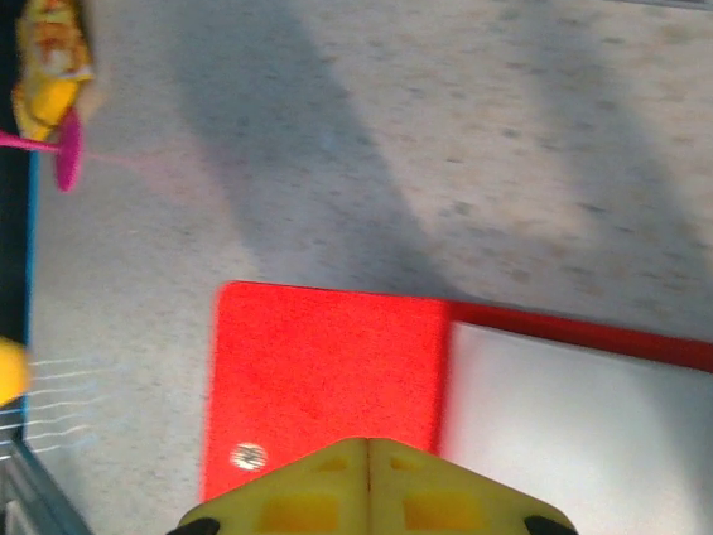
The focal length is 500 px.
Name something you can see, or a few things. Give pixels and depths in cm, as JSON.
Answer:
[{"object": "card holder", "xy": [337, 377], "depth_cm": 15.2}]

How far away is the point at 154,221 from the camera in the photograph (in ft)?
1.029

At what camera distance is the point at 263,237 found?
0.231 meters

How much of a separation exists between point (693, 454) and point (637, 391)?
0.017 meters

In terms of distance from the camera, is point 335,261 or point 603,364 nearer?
point 603,364

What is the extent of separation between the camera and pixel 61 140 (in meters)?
0.449

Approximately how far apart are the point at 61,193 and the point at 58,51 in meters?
0.124

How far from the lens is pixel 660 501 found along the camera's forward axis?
11.4 cm

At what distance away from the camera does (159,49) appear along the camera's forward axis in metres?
0.317

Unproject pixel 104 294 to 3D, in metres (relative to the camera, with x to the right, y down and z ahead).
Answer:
(-0.191, 0.021, 0.373)

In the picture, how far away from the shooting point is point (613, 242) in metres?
0.124

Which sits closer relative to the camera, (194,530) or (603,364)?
(194,530)

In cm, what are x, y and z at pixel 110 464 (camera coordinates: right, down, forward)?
(-18.1, 14.5, 35.8)

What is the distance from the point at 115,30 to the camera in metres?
0.371

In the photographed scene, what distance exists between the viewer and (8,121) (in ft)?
1.827

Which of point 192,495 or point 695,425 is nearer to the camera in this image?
point 695,425

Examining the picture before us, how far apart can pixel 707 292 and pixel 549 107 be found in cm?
6.2

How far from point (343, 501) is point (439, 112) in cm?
13.0
